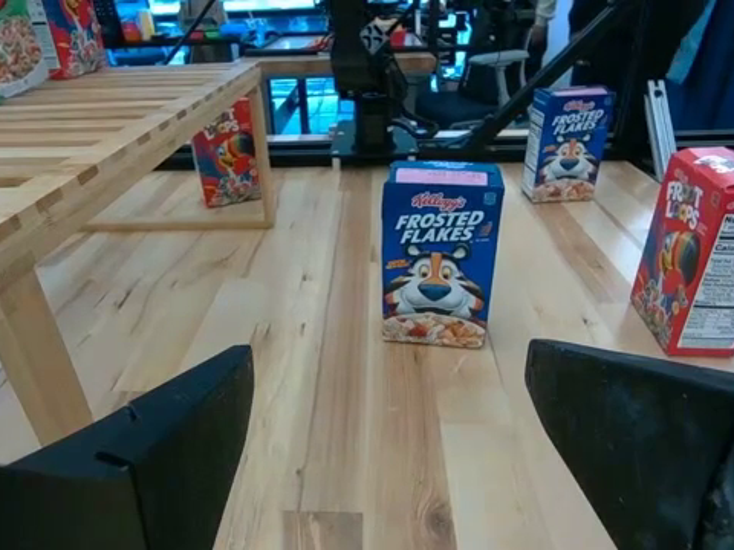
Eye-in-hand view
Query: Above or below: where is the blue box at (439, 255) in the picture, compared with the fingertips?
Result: The blue box at (439, 255) appears above the fingertips in the picture.
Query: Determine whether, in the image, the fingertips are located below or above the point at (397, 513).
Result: The fingertips appear above the point at (397, 513) in the image.
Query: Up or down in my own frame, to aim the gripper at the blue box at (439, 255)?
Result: Move down.
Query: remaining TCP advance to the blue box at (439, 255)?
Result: Approximately 22.3 cm.
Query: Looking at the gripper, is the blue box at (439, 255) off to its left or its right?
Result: Hmm, right.
